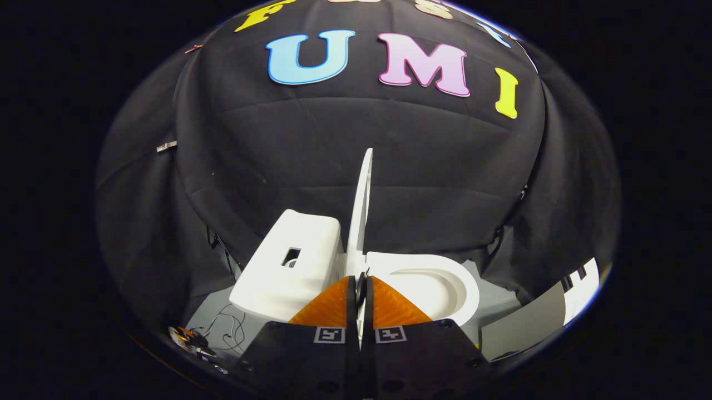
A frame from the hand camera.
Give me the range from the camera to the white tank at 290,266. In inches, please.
Roughly 15.1in from the viewpoint.
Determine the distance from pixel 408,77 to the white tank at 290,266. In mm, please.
Roughly 797mm in a straight line.
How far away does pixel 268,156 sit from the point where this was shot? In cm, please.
The depth is 65.1cm.
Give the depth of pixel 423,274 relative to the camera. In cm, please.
That's 65.2cm.
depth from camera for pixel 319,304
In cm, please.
Close to 9.4cm.
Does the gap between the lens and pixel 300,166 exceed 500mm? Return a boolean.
True
